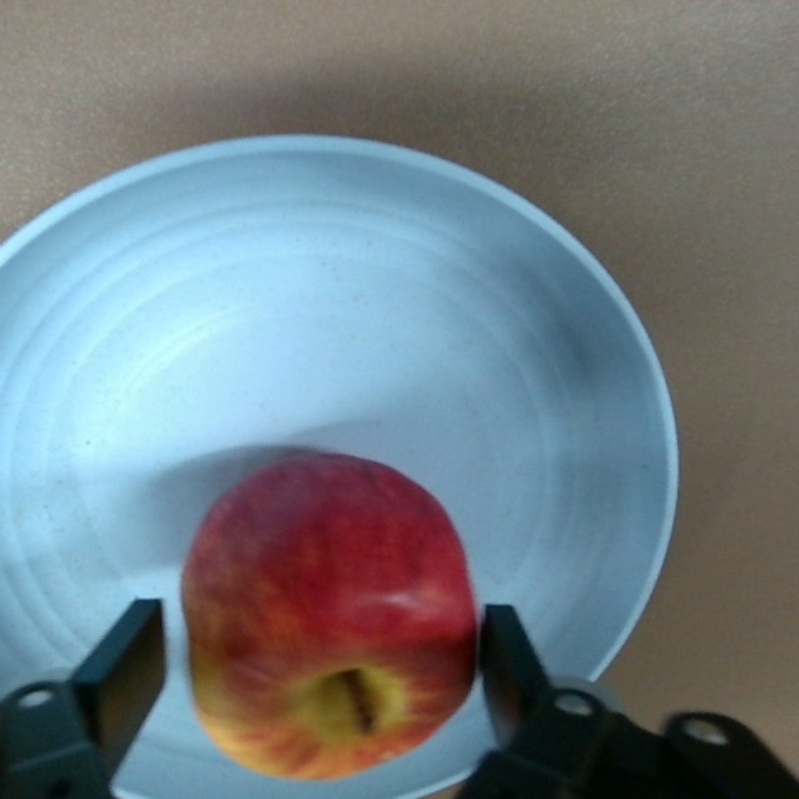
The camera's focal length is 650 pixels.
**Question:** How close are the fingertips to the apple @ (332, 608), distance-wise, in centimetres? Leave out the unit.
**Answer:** 4.4

